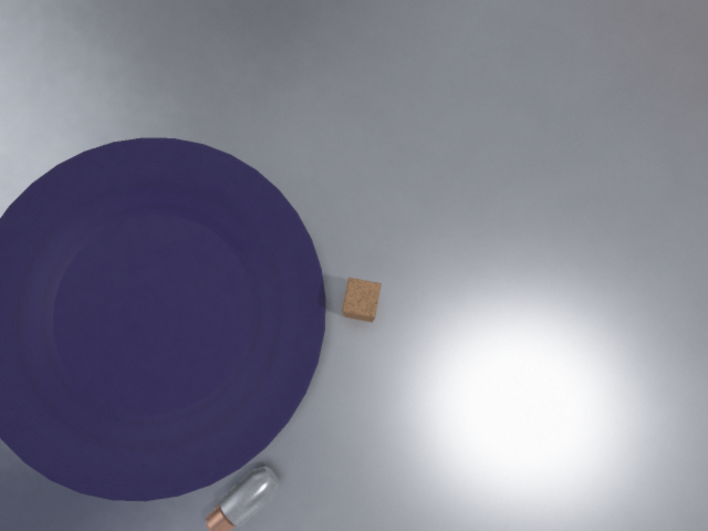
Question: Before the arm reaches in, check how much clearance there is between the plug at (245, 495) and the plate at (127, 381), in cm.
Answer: About 0.7cm

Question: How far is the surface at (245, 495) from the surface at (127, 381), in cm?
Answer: About 10.0cm

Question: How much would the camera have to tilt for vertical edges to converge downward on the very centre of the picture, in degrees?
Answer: About 8°

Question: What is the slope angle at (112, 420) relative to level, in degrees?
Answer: About 20°

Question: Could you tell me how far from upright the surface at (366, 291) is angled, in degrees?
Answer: About 90°

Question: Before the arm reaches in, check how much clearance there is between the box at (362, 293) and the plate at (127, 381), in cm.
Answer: About 1.1cm

